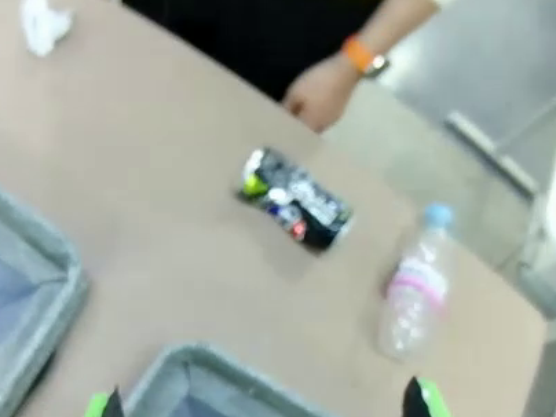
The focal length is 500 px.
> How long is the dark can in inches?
4.3
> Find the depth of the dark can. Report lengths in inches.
18.3
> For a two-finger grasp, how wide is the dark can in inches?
2.2
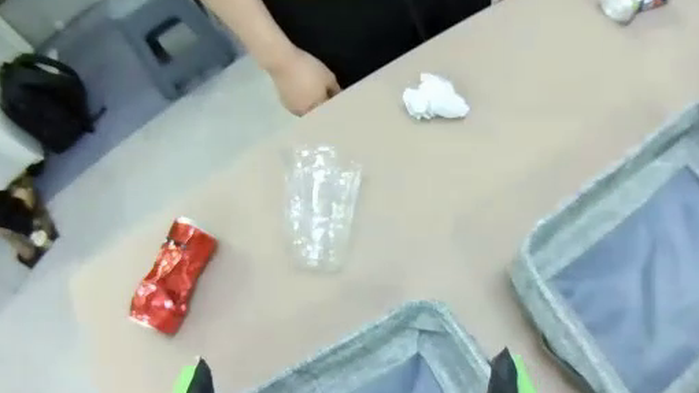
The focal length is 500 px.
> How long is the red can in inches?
4.7
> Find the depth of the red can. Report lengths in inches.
20.3
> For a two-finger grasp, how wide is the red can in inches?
2.1
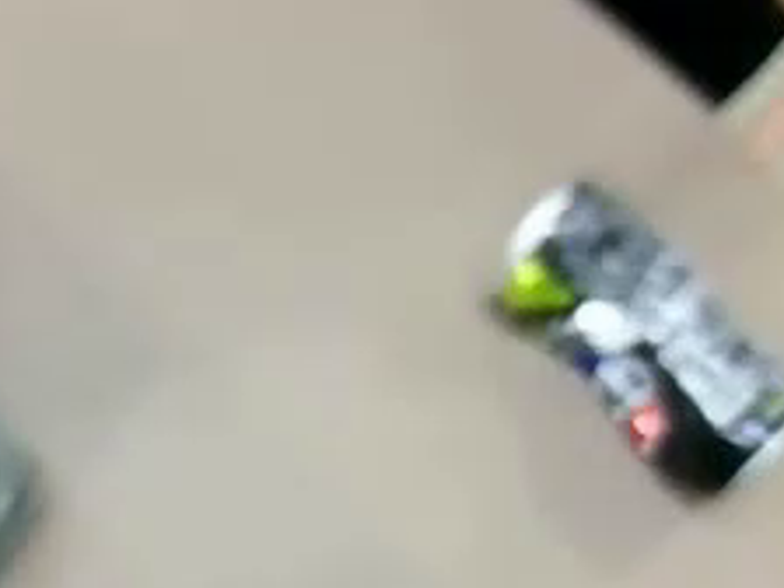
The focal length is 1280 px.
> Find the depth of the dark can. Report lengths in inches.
15.7
